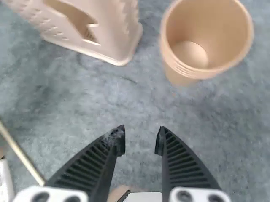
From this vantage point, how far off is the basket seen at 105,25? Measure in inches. 6.9
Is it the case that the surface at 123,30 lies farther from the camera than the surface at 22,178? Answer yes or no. no
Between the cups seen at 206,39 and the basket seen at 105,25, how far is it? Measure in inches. 5.0
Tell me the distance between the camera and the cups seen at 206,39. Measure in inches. 9.1
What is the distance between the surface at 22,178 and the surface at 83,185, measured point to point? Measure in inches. 9.2
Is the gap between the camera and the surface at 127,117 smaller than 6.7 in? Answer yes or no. no
